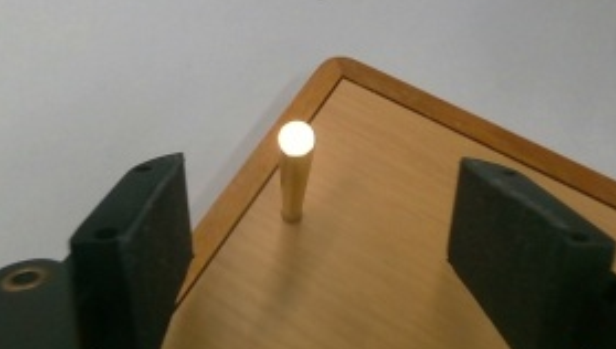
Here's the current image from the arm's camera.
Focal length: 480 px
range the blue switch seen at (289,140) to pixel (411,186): Can't see any blue switch.
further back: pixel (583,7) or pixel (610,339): Pixel (583,7).
